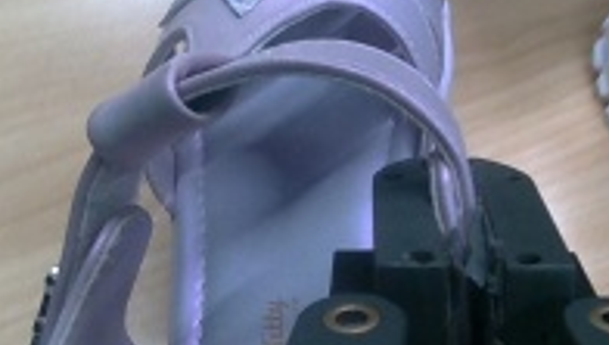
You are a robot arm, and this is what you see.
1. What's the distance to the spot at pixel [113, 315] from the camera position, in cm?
12.1 centimeters
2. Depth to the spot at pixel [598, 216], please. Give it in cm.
23.2 centimeters
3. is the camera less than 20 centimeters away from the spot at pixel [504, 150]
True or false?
false
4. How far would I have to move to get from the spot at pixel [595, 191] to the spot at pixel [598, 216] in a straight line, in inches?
0.5 inches
